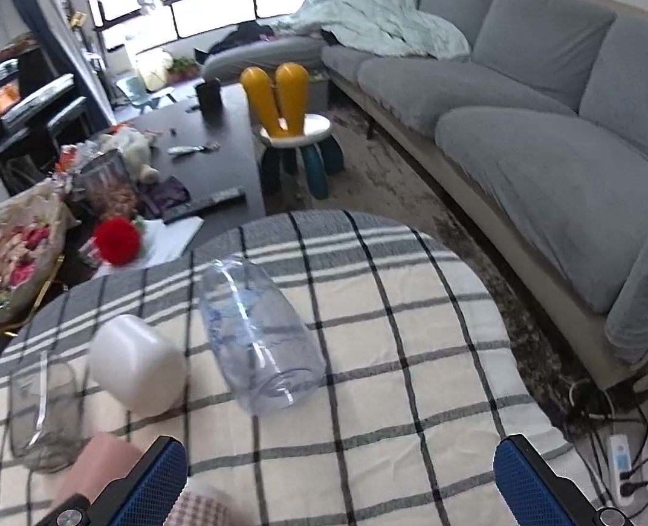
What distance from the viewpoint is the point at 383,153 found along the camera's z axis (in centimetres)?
163.5

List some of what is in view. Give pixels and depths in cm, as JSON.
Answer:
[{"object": "cloth", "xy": [396, 522], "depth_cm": 19.4}, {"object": "dark coffee table", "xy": [208, 160], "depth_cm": 84.1}, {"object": "pink cup", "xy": [100, 468], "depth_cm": 18.3}, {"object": "grey sofa", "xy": [577, 148], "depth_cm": 73.5}]

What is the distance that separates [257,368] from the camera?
0.230 m

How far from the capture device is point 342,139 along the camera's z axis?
1.788m

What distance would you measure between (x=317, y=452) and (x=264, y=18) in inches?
189.09

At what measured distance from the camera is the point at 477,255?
1.082 m

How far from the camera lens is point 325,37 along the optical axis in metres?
1.980

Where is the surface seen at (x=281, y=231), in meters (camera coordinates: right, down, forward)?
(-0.048, -0.036, 0.422)

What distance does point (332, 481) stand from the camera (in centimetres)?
22.1

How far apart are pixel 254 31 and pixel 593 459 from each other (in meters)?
2.943

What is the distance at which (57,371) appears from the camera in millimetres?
272

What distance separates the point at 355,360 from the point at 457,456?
11.1 centimetres

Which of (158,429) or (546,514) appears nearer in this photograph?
(546,514)

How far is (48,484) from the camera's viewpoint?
0.726ft

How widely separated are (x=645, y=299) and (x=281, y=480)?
0.525 meters

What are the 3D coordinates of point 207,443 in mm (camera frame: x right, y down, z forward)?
(-92, 134, 251)

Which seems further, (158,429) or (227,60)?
(227,60)

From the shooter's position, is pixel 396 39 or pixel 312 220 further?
pixel 396 39
